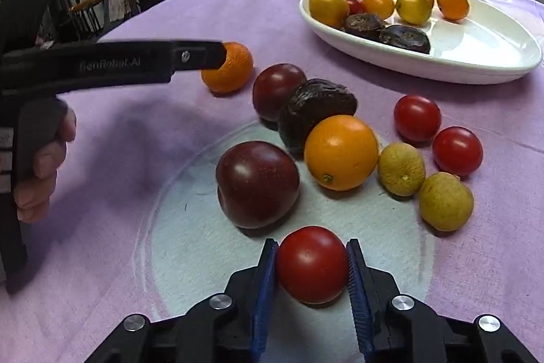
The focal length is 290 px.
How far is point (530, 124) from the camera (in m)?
0.180
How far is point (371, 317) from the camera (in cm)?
7.3
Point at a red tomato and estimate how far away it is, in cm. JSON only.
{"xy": [311, 265], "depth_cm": 10.2}
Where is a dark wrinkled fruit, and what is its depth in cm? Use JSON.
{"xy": [316, 113], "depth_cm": 14.9}
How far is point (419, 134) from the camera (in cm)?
16.3
